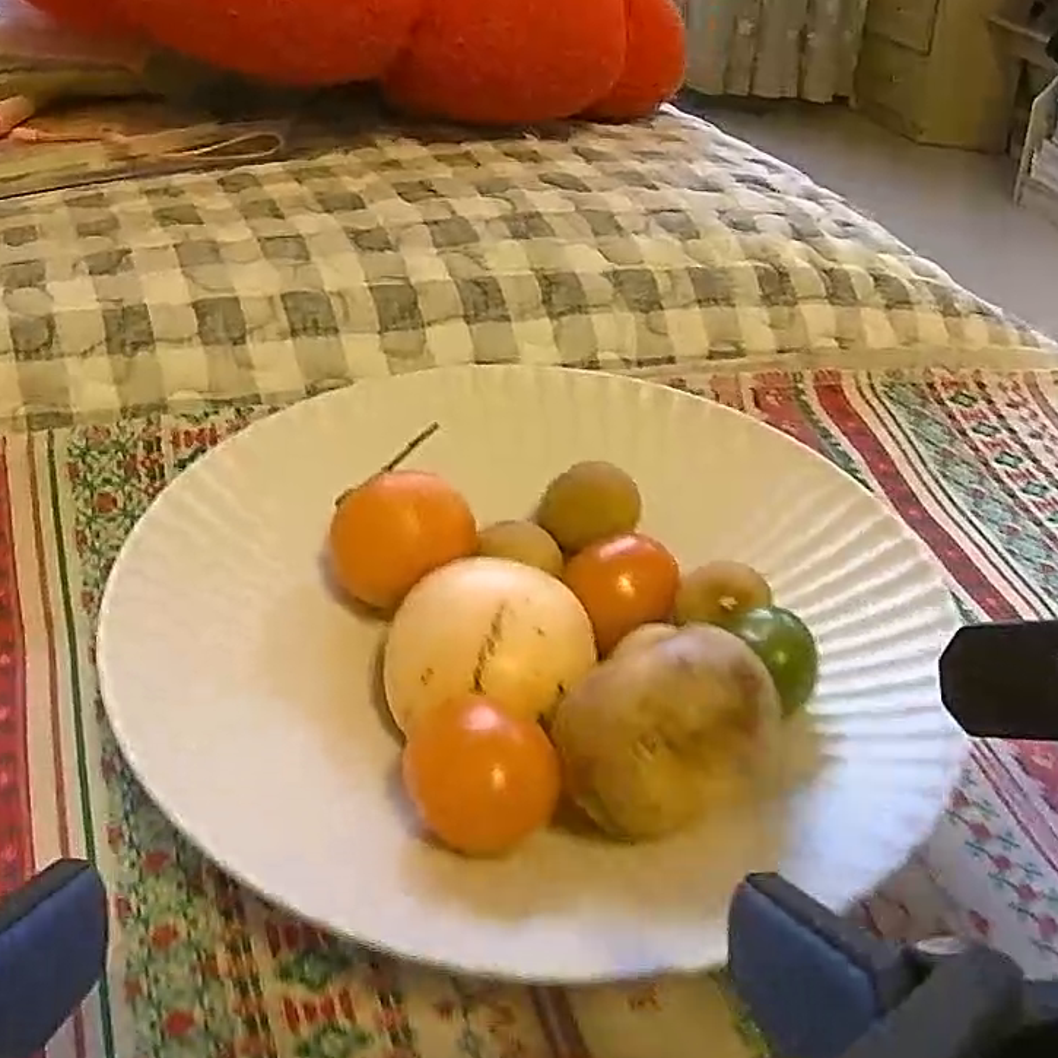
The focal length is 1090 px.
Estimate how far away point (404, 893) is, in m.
0.208
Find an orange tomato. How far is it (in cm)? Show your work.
Pixel: (479, 768)
Endpoints: (442, 703), (521, 841)
Span in pixels = √((521 − 442)² + (841 − 703)²) = 159 px
Actual span ≈ 3.3 cm
Distance = focal length × actual span ÷ span in pixels = 1090 × 3.3 ÷ 159 = 22.6 cm
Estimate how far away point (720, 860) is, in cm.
22.1
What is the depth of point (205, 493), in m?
0.294
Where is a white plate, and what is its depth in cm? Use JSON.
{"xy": [235, 676], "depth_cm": 26.0}
